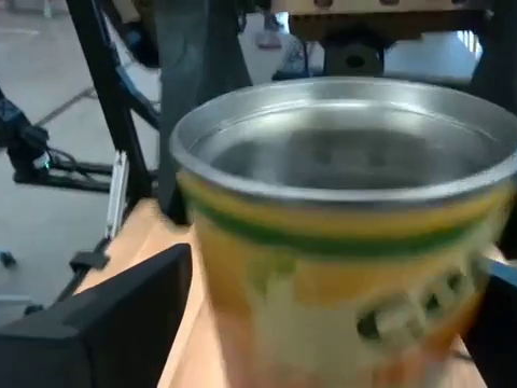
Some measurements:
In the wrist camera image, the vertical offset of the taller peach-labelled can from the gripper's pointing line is three centimetres up.
